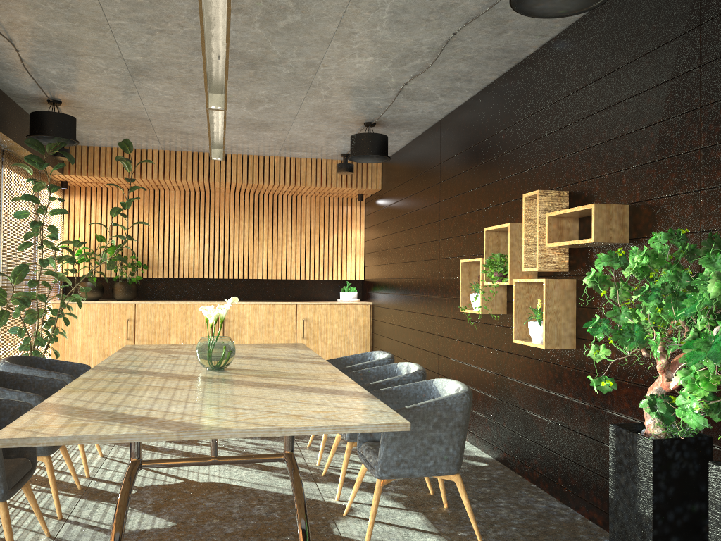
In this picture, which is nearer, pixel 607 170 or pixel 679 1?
pixel 679 1

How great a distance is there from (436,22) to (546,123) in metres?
1.16

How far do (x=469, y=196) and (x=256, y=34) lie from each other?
2674 millimetres

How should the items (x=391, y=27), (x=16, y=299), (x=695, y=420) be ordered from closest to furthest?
(x=695, y=420) < (x=391, y=27) < (x=16, y=299)

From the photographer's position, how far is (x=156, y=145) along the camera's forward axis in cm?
880

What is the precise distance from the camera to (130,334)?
9.46m

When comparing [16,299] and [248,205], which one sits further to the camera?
[248,205]

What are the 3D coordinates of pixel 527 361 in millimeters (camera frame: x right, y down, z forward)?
(1365, 747, 5117)

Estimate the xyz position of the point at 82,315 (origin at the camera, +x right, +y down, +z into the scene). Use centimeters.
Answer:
(-415, 68, 931)

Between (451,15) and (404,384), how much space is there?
2.63m

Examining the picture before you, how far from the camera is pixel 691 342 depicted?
2.34 m

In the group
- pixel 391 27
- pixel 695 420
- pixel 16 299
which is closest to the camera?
pixel 695 420

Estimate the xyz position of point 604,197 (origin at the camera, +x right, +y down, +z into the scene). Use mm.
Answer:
(1610, -481, 4120)

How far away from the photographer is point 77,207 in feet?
32.4

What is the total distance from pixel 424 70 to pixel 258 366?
290cm

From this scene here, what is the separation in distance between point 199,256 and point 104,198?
1.74 metres

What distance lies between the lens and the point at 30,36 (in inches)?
194

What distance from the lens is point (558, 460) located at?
462 centimetres

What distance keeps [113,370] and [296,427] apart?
2310 mm

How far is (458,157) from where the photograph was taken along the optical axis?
21.8ft

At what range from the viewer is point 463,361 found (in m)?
6.44

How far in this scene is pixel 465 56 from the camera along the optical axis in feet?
17.1
